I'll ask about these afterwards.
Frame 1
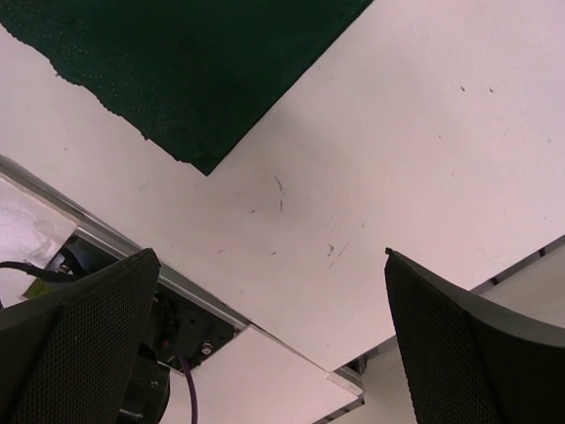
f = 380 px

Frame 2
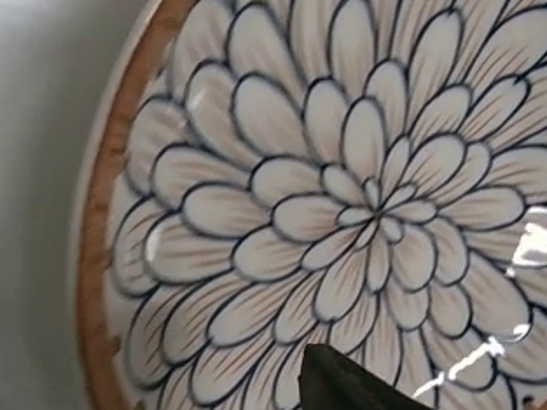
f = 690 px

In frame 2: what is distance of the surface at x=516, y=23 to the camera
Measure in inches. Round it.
9
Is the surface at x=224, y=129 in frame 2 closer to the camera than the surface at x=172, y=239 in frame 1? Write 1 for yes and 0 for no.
1
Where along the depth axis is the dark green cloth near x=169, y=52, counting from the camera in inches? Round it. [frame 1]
10
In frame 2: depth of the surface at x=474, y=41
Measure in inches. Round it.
8
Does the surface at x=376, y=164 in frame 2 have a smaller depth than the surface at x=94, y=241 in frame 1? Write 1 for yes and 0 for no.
1
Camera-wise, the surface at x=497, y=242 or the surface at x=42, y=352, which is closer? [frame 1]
surface at x=42, y=352
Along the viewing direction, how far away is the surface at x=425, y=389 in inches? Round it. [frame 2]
9
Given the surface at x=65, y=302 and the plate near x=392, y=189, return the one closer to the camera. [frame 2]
surface at x=65, y=302
